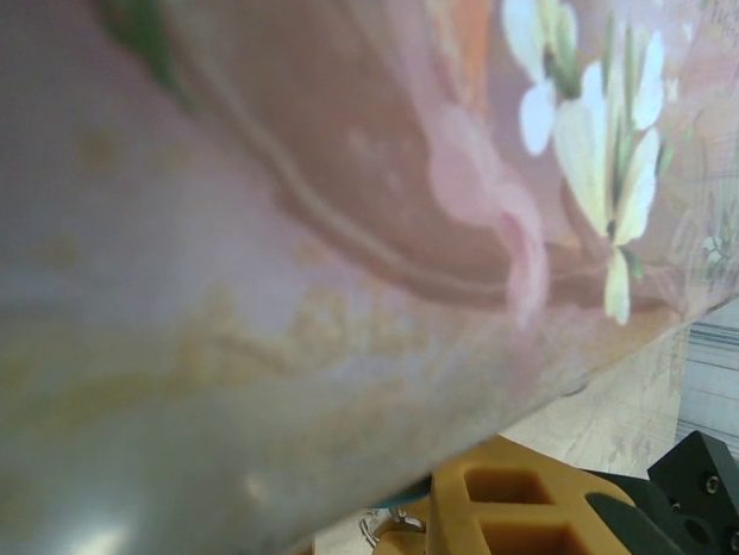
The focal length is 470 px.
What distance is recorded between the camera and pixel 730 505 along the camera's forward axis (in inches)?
4.84

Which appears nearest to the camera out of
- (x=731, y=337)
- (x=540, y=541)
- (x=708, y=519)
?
(x=540, y=541)

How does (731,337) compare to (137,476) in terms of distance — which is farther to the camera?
(731,337)

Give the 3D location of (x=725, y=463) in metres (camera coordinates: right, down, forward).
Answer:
(0.100, 0.052, 0.131)

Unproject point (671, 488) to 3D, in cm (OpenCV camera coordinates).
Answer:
(9.0, 6.3, 13.8)

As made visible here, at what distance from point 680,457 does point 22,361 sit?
0.549 ft

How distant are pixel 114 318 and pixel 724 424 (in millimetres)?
652

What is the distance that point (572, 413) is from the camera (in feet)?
0.902

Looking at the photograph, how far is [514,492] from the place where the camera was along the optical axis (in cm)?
7.3

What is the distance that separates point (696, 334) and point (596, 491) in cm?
57.5

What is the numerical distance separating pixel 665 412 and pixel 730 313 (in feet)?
0.499

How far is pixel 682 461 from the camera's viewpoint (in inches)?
5.49

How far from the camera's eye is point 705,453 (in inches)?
5.27

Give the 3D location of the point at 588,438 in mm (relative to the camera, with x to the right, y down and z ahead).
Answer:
(141, 104, 300)

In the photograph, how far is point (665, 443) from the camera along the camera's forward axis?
462 mm

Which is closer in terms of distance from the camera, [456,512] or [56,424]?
[56,424]

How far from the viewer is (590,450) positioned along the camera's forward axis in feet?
1.008

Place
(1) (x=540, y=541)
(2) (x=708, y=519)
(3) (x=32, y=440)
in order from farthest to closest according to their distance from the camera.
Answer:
(2) (x=708, y=519)
(1) (x=540, y=541)
(3) (x=32, y=440)

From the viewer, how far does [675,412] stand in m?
0.472

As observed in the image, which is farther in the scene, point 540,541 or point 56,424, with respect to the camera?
point 540,541

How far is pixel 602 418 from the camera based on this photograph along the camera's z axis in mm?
315
